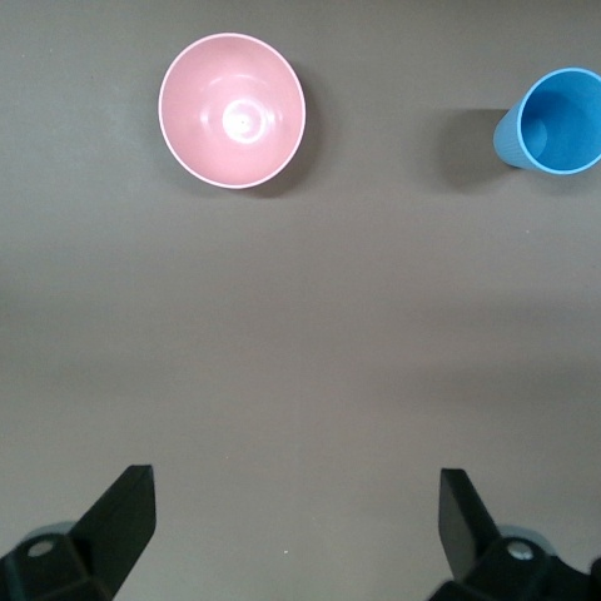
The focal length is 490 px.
Going by the picture, should the blue cup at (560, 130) be shifted right or left to make it more off-centre? -> right
Suppose the left side of the image were blacked out. Would the blue cup be hidden? -> no
